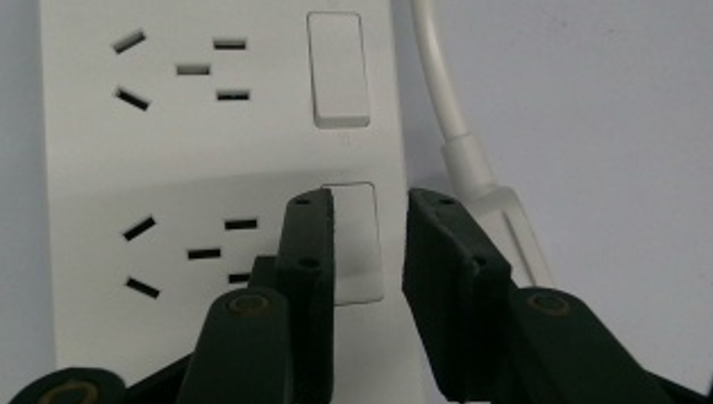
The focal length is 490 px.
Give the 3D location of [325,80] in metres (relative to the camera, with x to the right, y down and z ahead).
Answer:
(-0.008, -0.030, 0.124)

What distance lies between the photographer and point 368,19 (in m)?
0.13

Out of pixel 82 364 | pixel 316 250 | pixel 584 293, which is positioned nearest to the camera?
pixel 316 250

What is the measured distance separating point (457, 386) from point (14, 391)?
0.12 metres

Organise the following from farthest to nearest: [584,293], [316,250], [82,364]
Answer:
[584,293] → [82,364] → [316,250]

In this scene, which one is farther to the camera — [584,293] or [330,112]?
[584,293]

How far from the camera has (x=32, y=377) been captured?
0.12 metres

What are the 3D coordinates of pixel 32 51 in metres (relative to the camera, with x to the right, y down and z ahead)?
(-0.088, -0.041, 0.132)

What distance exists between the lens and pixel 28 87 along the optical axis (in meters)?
0.13

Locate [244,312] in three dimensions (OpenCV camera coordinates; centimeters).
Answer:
(-1.7, 1.6, 7.1)

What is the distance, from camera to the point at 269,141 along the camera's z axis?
0.12 m

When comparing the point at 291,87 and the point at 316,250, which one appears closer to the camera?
the point at 316,250

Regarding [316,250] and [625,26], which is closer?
[316,250]

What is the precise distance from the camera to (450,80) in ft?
0.45

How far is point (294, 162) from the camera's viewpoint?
4.75 inches

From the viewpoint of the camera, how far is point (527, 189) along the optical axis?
6.36 inches

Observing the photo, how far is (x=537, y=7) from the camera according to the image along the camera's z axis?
170mm

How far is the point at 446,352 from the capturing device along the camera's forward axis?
7.9 centimetres

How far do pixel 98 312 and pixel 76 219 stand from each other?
2.2cm

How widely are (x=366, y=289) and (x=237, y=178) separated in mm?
41

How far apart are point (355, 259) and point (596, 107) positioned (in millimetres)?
106

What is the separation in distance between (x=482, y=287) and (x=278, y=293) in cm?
3.1
